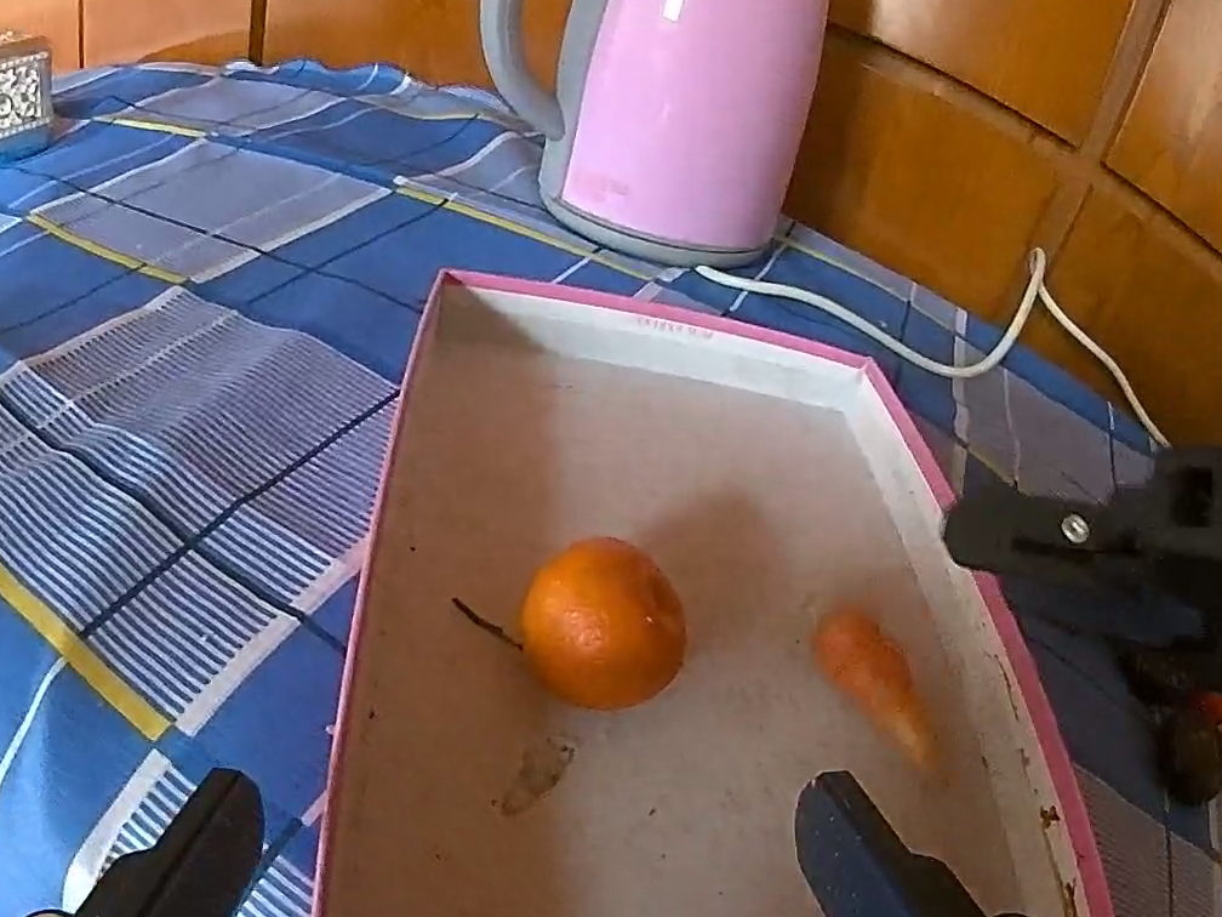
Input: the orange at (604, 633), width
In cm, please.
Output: 3.7 cm.
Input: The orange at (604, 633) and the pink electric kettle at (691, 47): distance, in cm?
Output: 30.7 cm.
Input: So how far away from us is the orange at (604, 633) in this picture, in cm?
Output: 16.0 cm.
